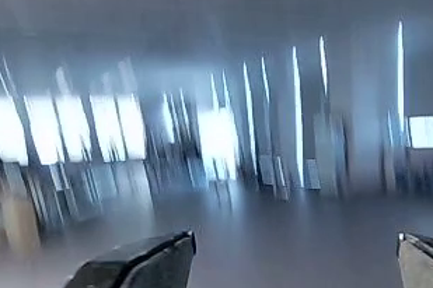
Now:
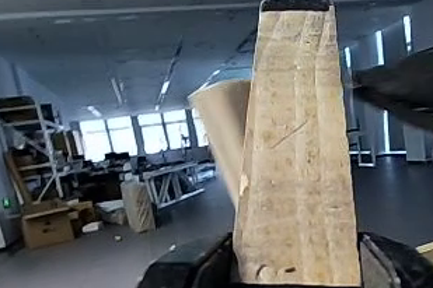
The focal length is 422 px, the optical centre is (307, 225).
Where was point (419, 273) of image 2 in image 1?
on the gripper
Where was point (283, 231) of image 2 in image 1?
out of view
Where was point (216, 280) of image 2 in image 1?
on the gripper
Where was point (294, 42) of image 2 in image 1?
out of view
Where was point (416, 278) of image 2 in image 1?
on the gripper
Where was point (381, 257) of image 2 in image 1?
on the gripper
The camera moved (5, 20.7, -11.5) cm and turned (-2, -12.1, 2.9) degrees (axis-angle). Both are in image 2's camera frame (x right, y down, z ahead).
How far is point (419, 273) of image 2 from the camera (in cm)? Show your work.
Match in image 1: it moves with the camera, so can't triangulate
Estimated depth ≈ 7.0 cm
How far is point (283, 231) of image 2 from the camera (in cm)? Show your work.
Match in image 1: out of view, so can't triangulate
Estimated depth ≈ 9.3 cm
